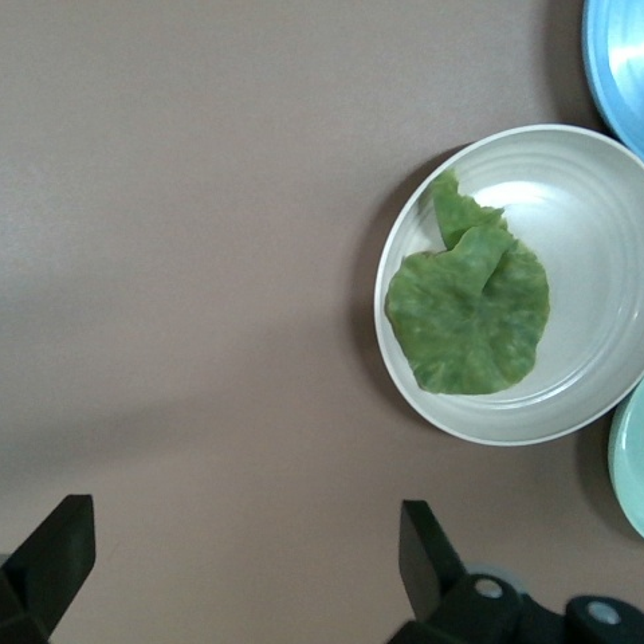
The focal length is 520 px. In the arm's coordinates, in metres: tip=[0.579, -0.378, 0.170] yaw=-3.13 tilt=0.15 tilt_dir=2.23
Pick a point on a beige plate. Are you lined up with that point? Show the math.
Beige plate: pixel (612, 243)
Where the gripper would land: (239, 368)
Error right in the image ≈ 0.241 m
Error up in the image ≈ 0.075 m
Image right, in the arm's axes = (cos(yaw), sin(yaw)) = (cos(-3.13), sin(-3.13)) = (-1.000, -0.012)
Image up, in the arm's axes = (-sin(yaw), cos(yaw)) = (0.012, -1.000)
Move = error right * image right + error up * image up = 0.241 * (-1.000, -0.012) + 0.075 * (0.012, -1.000) = (-0.240, -0.078) m
Target = tip + move = (0.579, -0.378) + (-0.240, -0.078) = (0.339, -0.456) m
Length of the move = sqrt((-0.240)^2 + (-0.078)^2) = 0.252 m
Lined up (within 0.02 m)? 0.252 >= 0.02, so no
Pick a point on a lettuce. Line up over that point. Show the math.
Lettuce: pixel (467, 305)
Where the gripper would land: (239, 368)
Error right in the image ≈ 0.141 m
Error up in the image ≈ 0.039 m
Image right, in the arm's axes = (cos(yaw), sin(yaw)) = (cos(-3.13), sin(-3.13)) = (-1.000, -0.012)
Image up, in the arm's axes = (-sin(yaw), cos(yaw)) = (0.012, -1.000)
Move = error right * image right + error up * image up = 0.141 * (-1.000, -0.012) + 0.039 * (0.012, -1.000) = (-0.141, -0.041) m
Target = tip + move = (0.579, -0.378) + (-0.141, -0.041) = (0.438, -0.419) m
Length of the move = sqrt((-0.141)^2 + (-0.041)^2) = 0.147 m
Lined up before moving (within 0.02 m)? 0.147 >= 0.02, so no
